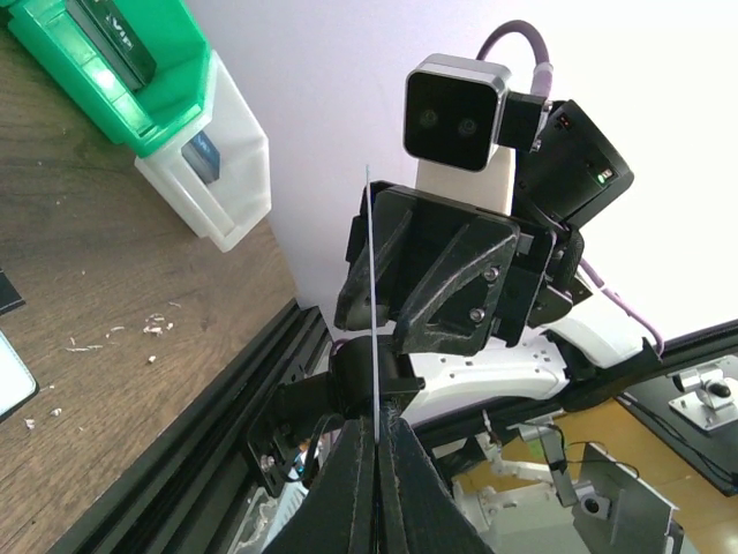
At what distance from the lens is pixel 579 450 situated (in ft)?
3.095

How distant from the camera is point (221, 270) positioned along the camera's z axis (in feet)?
1.619

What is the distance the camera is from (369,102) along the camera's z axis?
721mm

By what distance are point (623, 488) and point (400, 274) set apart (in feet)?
2.585

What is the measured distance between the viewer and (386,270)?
0.220 metres

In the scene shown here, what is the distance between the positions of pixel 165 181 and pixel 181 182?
0.013 m

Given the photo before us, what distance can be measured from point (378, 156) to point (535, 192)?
0.495m

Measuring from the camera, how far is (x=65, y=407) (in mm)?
247

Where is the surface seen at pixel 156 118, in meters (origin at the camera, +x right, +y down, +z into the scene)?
(-0.185, -0.139, 0.382)

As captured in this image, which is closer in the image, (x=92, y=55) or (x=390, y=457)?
(x=390, y=457)

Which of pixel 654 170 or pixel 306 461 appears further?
pixel 654 170

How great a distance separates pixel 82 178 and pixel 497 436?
747 millimetres

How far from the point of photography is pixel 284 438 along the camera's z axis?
1.487 feet

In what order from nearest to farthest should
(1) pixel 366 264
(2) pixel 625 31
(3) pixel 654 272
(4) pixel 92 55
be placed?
1. (1) pixel 366 264
2. (4) pixel 92 55
3. (2) pixel 625 31
4. (3) pixel 654 272

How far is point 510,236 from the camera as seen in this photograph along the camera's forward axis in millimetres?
198

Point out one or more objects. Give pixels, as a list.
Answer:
- blue card (373, 346)

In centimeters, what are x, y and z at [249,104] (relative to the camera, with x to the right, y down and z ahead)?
(-20.2, -28.6, 73.0)

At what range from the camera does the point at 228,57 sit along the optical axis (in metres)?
0.718
